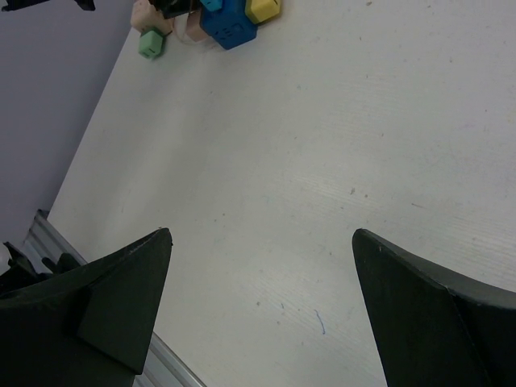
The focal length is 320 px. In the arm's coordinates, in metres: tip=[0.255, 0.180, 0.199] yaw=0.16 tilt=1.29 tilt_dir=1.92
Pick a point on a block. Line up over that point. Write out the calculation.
Block: pixel (230, 24)
Where the gripper would land: (374, 276)
Gap right in the image ≈ -0.147 m
Gap up in the image ≈ 0.357 m
Image right, in the arm's axes = (cos(yaw), sin(yaw)) = (cos(0.16), sin(0.16)) = (0.987, 0.159)
Image up, in the arm's axes = (-sin(yaw), cos(yaw)) = (-0.159, 0.987)
Move = gap right × image right + gap up × image up = -0.147 × (0.987, 0.159) + 0.357 × (-0.159, 0.987) = (-0.202, 0.329) m
New position = tip + move = (0.255, 0.180) + (-0.202, 0.329) = (0.053, 0.509) m
Distance to move = √((-0.202)² + 0.329²) = 0.386 m
Already lined up (within 0.02 m)? 0.386 ≥ 0.02, so no
